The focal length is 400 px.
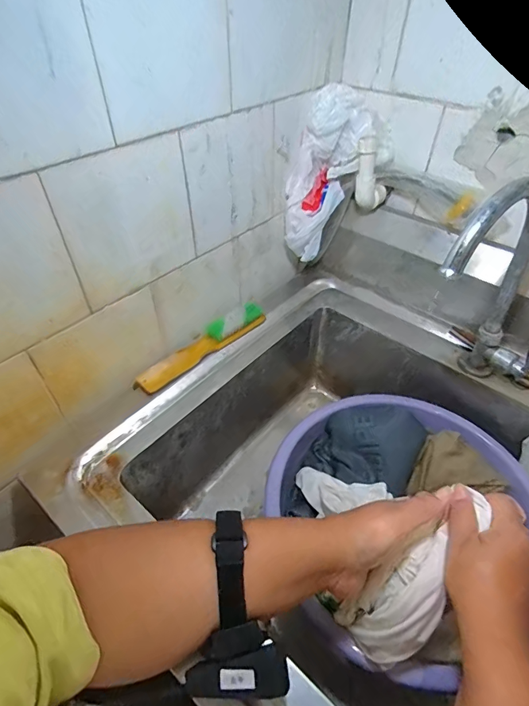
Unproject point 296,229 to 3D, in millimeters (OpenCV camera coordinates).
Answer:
(48, -186, 598)

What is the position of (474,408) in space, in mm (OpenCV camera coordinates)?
(297, 79, 559)

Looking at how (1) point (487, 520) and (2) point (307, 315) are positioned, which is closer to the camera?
(1) point (487, 520)

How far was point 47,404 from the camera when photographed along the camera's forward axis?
1.448ft

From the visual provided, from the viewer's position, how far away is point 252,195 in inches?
21.32

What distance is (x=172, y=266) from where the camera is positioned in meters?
0.49

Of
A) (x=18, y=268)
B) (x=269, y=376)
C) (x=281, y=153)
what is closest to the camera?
(x=18, y=268)

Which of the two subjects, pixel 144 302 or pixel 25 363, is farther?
pixel 144 302

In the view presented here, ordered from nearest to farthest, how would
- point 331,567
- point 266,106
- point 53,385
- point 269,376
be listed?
point 331,567 → point 53,385 → point 266,106 → point 269,376

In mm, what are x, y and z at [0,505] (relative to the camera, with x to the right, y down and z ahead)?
(-303, 175, 454)

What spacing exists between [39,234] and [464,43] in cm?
51.7

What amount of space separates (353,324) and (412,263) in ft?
0.42

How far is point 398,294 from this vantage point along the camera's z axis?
2.125ft

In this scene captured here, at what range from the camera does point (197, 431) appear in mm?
546

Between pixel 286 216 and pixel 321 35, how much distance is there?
221mm

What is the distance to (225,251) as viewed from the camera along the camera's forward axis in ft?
1.81

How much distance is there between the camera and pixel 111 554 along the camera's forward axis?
302 millimetres

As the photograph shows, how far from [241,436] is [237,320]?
0.19 m

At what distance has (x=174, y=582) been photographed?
0.946 feet

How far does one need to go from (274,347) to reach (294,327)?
0.05 m

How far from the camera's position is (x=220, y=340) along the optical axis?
1.835 ft

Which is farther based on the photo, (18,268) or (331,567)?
(18,268)

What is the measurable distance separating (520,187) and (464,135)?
21.4cm
